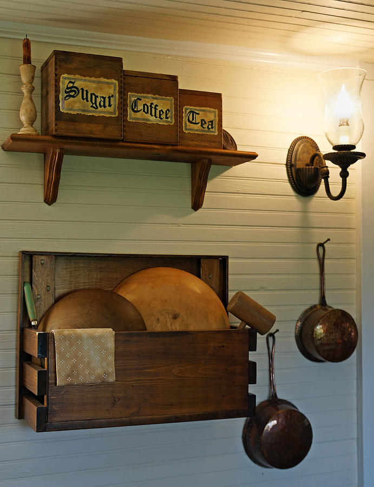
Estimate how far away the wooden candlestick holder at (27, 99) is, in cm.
184.6
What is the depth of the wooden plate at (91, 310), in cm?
183.5
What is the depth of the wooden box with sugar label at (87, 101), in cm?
178.1
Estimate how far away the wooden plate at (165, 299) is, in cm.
196.2
